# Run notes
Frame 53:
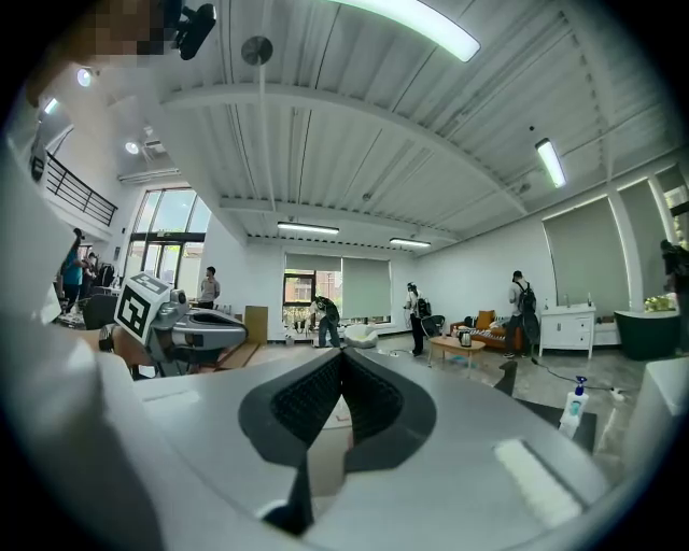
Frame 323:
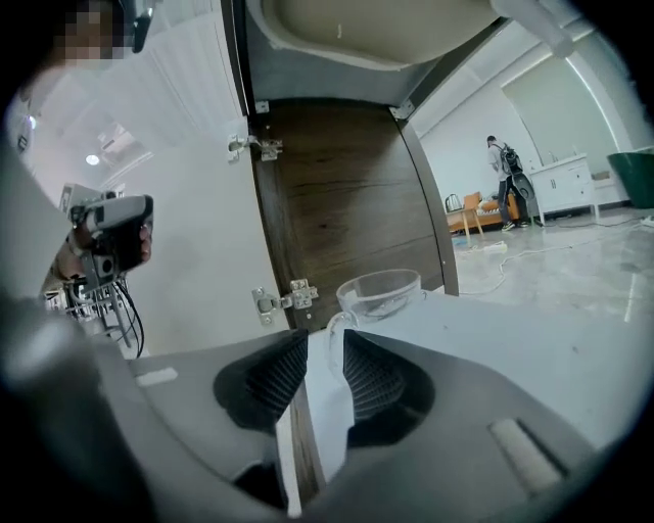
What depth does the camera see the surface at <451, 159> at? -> 2.71 m.
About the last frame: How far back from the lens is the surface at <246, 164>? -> 0.24 m.
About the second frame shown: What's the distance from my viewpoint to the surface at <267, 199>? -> 0.26 m.
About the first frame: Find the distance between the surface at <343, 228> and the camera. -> 3.88 m.
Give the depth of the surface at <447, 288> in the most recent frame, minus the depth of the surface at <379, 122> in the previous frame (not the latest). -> -0.75 m.
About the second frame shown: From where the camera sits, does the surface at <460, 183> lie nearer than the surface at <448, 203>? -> No.
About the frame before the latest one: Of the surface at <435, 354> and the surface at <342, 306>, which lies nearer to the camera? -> The surface at <435, 354>.
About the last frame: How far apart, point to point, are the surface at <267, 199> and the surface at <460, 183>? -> 4.29 m.
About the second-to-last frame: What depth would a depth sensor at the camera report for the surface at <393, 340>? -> 4.35 m.
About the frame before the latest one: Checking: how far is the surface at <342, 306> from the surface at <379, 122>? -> 4.46 m.
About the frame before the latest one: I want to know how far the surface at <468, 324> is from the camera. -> 3.42 m.
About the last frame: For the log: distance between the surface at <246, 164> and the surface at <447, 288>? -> 0.55 m.
